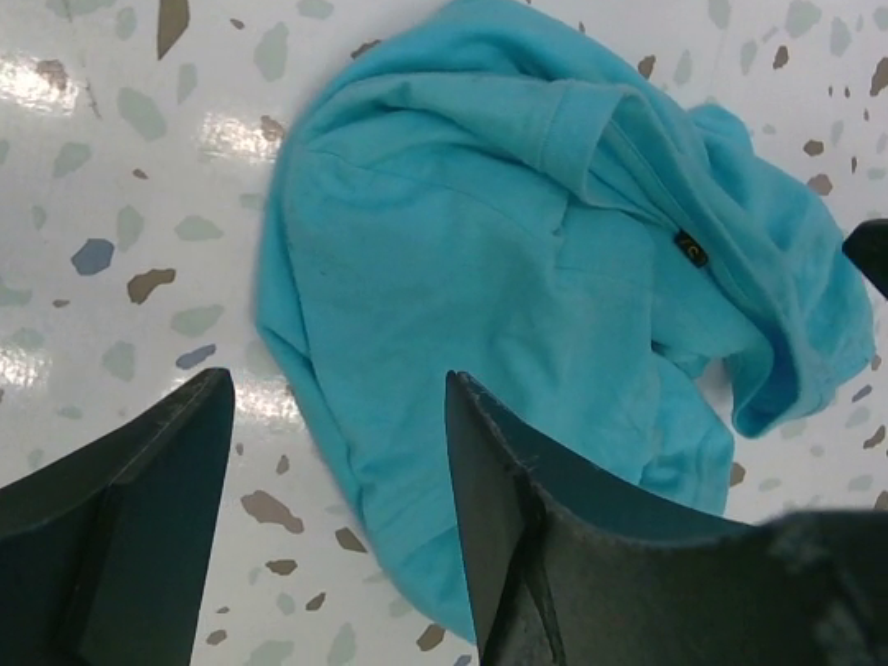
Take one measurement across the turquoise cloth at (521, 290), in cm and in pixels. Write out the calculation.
Real size ≈ 22.9 cm
Edges: (302, 408), (763, 162)
Size in the image = √((763 - 302)² + (408 - 162)²) = 523 px
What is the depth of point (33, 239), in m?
0.228
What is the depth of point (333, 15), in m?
0.249
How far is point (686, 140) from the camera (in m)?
0.268
